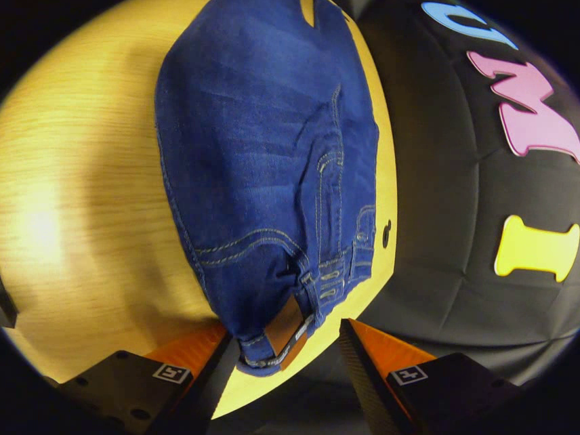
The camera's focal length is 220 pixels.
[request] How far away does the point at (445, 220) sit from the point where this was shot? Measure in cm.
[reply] Roughly 43.4 centimeters.
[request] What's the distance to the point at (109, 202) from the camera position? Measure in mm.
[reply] Close to 73 millimeters.
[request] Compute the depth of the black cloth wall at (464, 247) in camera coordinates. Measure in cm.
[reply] I'd say 40.0 centimeters.
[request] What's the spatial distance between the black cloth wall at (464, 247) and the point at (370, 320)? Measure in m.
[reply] I get 0.417 meters.
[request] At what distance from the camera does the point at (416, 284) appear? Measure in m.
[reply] Maybe 0.508 meters.
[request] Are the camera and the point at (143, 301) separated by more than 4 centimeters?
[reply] Yes
